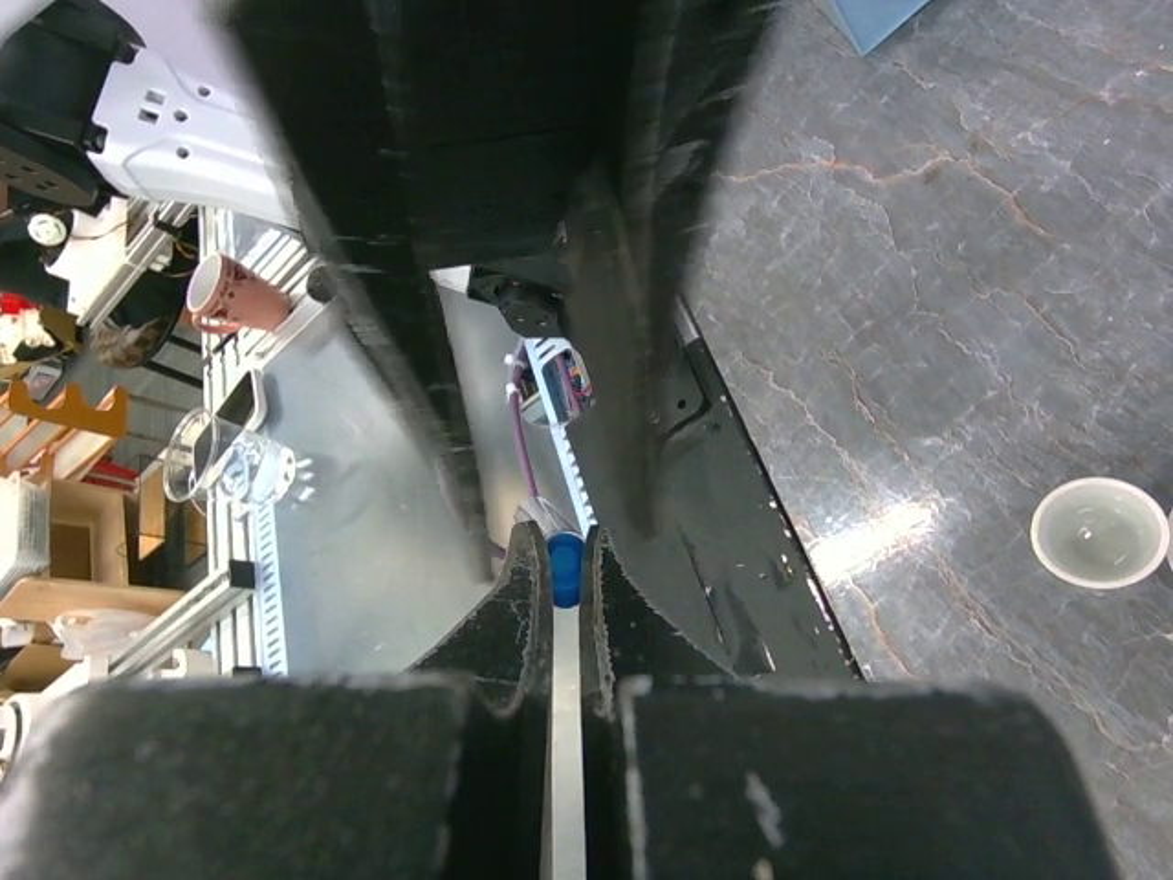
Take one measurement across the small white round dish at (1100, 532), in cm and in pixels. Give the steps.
Real size ≈ 4.5 cm
Edge pixels: (1099, 477), (1099, 589)
Size in pixels = 589 - 477 = 112 px
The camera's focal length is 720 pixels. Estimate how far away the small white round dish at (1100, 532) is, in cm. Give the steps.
Depth = focal length × real size / size in pixels = 720 × 4.5 / 112 = 28.9 cm
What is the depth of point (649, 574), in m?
0.443
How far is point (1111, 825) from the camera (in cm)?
28.9
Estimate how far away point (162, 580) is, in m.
2.282
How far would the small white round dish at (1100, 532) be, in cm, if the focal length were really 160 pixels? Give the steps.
Depth = focal length × real size / size in pixels = 160 × 4.5 / 112 = 6.4 cm
